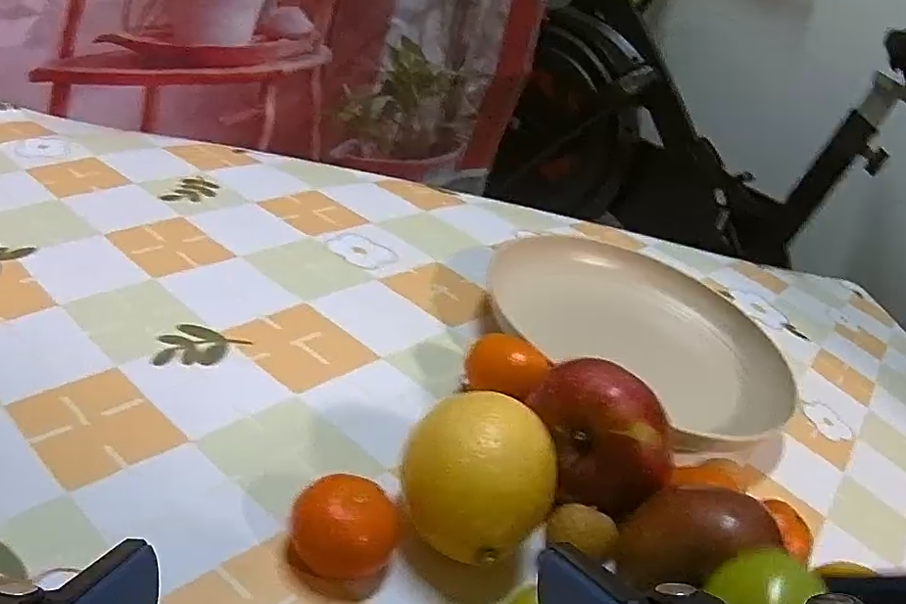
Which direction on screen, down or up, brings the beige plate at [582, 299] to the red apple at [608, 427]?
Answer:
Down
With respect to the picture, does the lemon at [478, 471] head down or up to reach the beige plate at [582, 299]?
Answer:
Up
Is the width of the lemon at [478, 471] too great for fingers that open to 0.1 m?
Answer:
Nope
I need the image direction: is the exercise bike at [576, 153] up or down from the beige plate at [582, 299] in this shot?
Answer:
Up
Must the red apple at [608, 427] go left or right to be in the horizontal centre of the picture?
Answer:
Left
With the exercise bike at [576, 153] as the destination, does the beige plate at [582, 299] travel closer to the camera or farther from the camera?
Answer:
Farther
